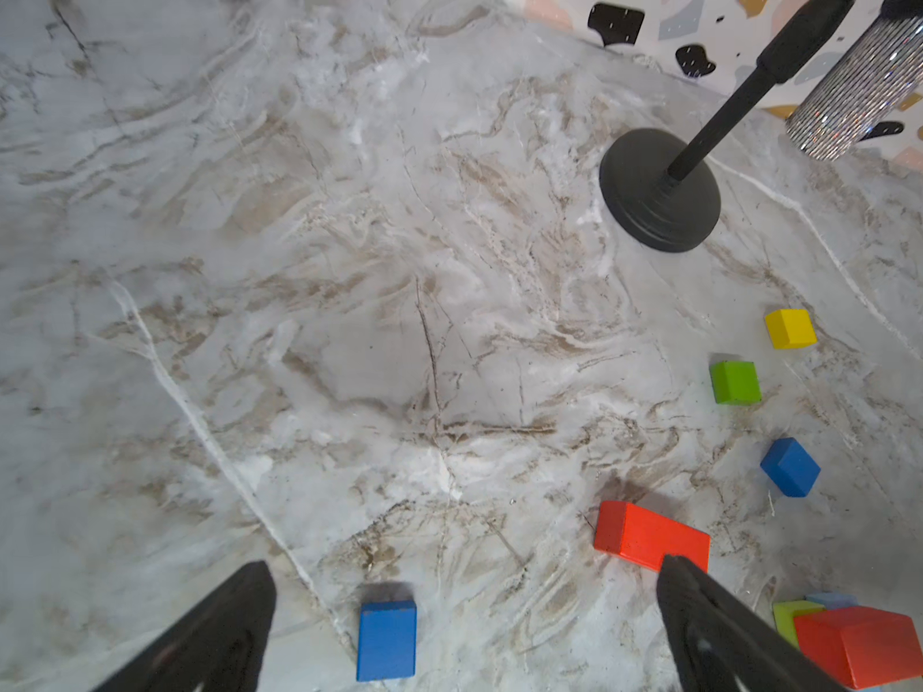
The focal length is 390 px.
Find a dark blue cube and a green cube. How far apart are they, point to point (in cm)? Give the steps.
Dark blue cube: pixel (789, 465), depth ≈ 29.2 cm
Green cube: pixel (735, 383), depth ≈ 30.1 cm
Offset in the image plane ≈ 6.6 cm
Depth offset = 30.1 - 29.2 = 0.9 cm
Distance = sqrt(offset in the image plane^2 + depth offset^2) = sqrt(6.6^2 + 0.9^2) = 6.7 cm
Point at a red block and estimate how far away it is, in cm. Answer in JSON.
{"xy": [635, 534], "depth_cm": 23.3}
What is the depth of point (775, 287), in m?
0.361
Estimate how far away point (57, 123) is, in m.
0.249
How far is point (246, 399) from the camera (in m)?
0.232
